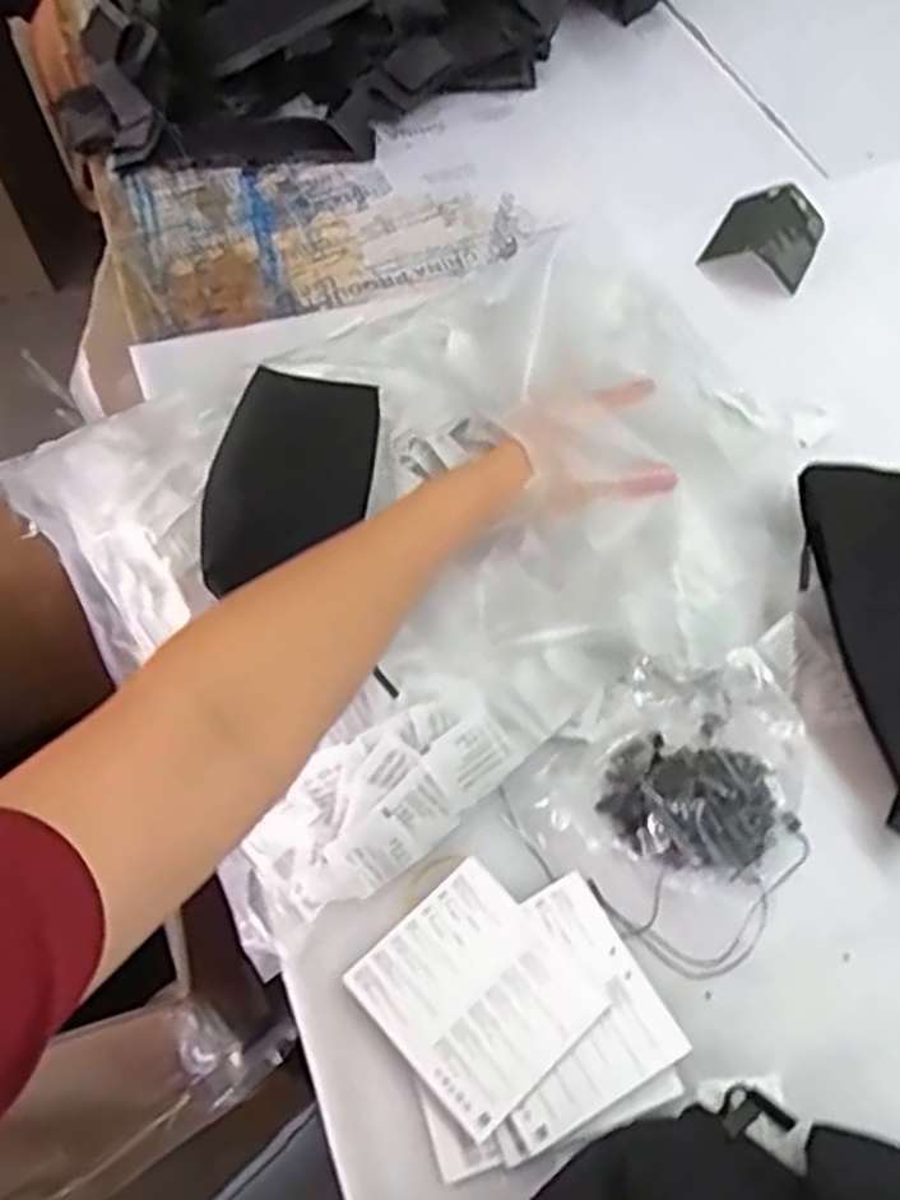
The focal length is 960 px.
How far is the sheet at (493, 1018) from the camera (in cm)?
47.5
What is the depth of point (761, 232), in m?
0.754
